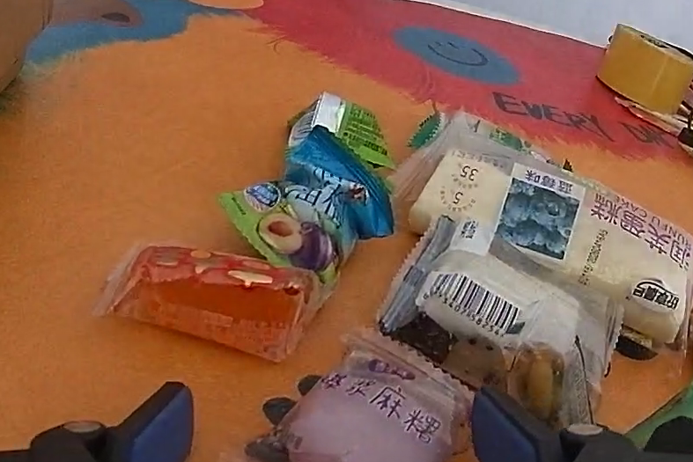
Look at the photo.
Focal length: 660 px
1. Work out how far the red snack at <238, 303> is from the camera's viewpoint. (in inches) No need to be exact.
The depth is 7 inches.
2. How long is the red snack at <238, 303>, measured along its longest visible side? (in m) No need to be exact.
I'd put the red snack at <238, 303> at 0.05 meters.
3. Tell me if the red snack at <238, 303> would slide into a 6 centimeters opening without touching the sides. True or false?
true
